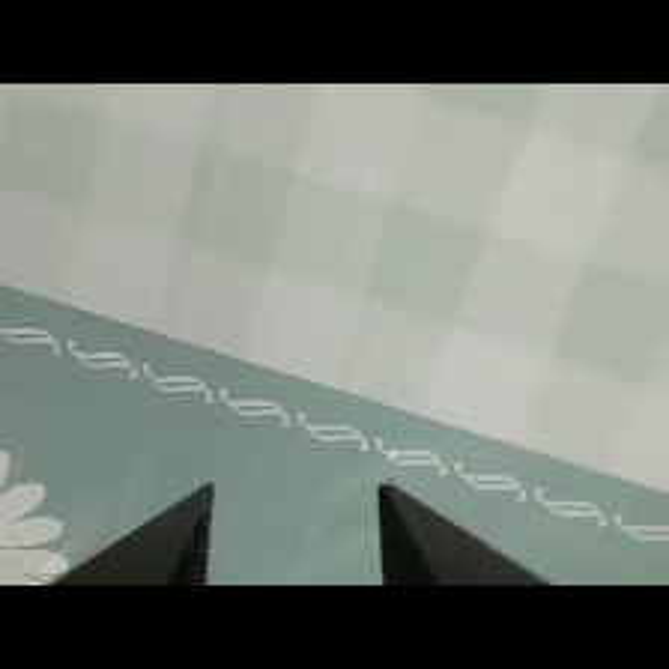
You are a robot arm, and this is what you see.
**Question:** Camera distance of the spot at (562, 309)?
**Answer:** Roughly 274 mm.

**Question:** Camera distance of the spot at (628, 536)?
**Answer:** Roughly 293 mm.

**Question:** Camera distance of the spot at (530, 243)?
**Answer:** Roughly 270 mm.

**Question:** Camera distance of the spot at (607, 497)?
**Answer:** Roughly 290 mm.

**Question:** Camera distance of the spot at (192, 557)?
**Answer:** Roughly 166 mm.

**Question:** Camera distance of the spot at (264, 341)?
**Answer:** Roughly 295 mm.

